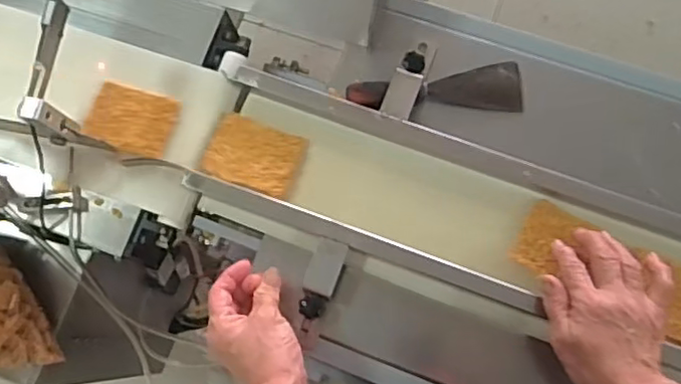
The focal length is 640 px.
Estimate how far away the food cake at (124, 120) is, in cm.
66.9
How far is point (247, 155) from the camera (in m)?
0.644
